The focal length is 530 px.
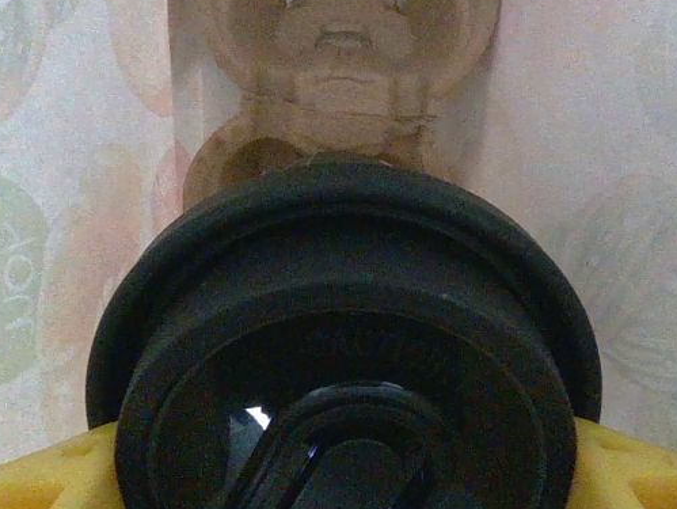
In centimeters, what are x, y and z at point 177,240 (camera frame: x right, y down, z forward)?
(-2.4, -0.2, 8.0)

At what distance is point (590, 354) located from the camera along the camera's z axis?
0.089 metres

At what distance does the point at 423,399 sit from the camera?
0.074m

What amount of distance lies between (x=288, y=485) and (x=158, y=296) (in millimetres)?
35

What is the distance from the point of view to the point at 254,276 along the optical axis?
7.1cm

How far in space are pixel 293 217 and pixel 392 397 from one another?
0.096 ft

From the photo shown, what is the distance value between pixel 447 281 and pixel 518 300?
0.064ft

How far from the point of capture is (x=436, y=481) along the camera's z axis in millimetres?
78

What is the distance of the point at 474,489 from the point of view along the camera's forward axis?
0.079 metres

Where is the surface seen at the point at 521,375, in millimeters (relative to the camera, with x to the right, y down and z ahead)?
(25, 16, 72)

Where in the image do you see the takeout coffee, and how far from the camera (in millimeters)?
[349, 373], 73 millimeters

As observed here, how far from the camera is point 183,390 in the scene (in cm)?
7.3

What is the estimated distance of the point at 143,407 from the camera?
7.2cm

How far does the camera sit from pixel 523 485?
7.9 centimetres

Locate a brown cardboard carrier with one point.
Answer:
(342, 48)
